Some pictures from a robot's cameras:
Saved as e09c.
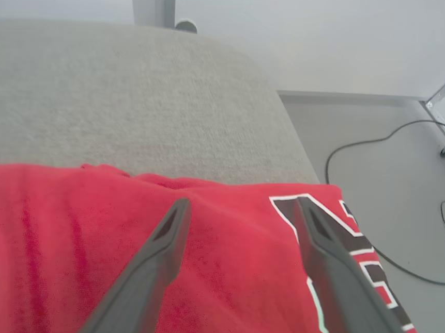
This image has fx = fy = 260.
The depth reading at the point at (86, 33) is 282 millimeters.
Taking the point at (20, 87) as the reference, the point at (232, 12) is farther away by 333 millimeters.
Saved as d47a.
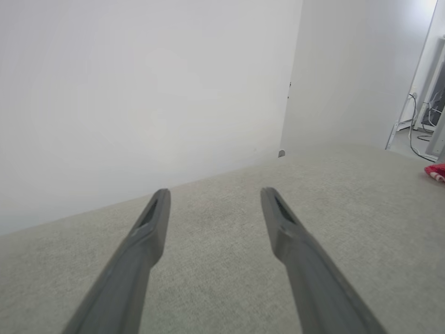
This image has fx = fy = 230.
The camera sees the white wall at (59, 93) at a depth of 355 millimeters.
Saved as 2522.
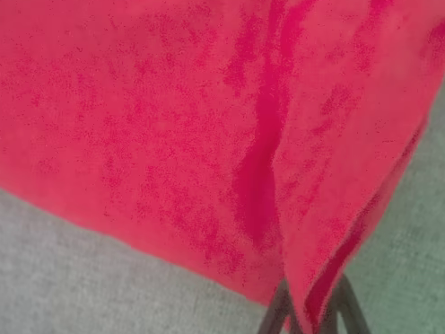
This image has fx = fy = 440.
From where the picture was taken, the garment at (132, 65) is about 119 millimeters away.
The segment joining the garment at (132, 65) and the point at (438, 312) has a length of 100 millimeters.
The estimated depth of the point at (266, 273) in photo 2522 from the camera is 109 millimeters.
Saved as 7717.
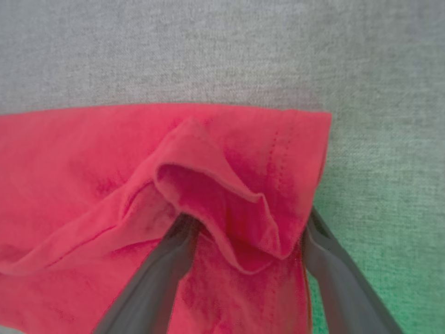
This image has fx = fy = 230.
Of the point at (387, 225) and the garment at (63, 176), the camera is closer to the point at (387, 225).
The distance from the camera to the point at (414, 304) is 75 millimeters.
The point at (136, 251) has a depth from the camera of 106 millimeters.
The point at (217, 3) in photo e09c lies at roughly 524 millimeters from the camera.
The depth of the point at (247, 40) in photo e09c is 618 millimeters.
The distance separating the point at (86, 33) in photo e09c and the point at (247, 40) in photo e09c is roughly 429 millimeters.
